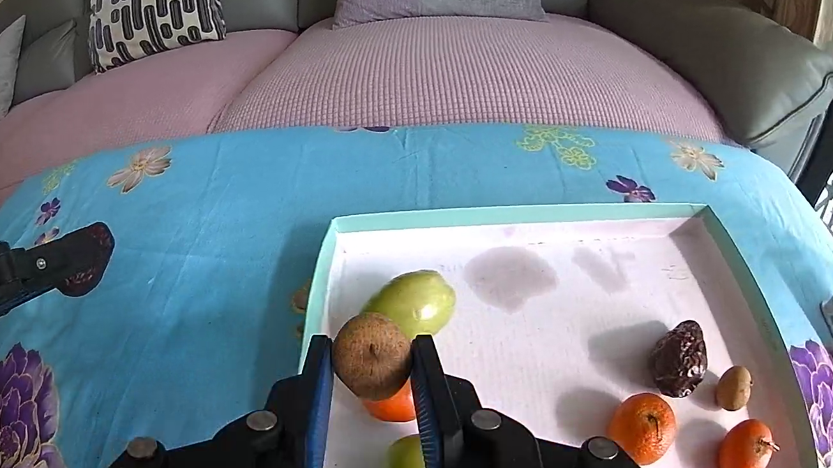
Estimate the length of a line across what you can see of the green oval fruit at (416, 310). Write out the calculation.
Real size ≈ 3.5 cm
Edge pixels: (390, 281), (437, 333)
Apparent size = √((437 − 390)² + (333 − 281)²) = 70 px
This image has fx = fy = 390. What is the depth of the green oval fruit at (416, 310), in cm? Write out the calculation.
Distance from the camera = focal length × real size / apparent size = 390 × 3.5 / 70 = 19.5 cm
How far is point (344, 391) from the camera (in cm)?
19.6
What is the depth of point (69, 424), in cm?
18.3
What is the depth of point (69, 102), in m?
0.639
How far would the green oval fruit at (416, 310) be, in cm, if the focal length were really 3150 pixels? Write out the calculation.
Distance from the camera = focal length × real size / apparent size = 3150 × 3.5 / 70 = 157.5 cm
